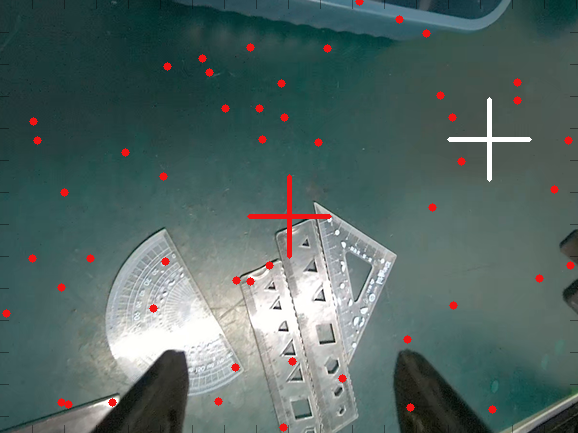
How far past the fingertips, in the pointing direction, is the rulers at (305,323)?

10.5 centimeters.

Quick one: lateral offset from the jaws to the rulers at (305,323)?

0.9 centimeters to the right.

